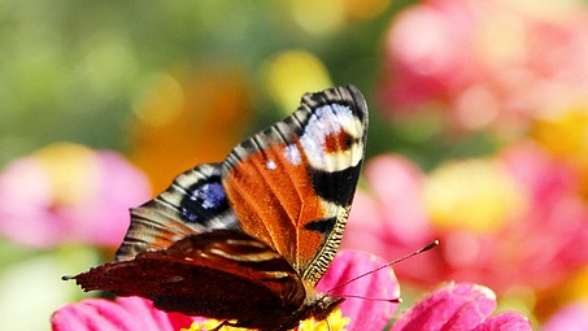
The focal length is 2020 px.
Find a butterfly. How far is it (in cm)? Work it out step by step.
Pixel: (251, 223)
Endpoints: (149, 299), (365, 135)
Size in the image = sqrt((365 - 149)^2 + (299 - 135)^2) = 271 px
Actual size: about 3.3 cm
Depth = focal length * actual size / size in the image = 2020 * 3.3 / 271 = 24.6 cm
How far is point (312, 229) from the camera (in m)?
0.248
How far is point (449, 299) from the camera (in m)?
0.254
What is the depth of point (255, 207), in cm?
24.8
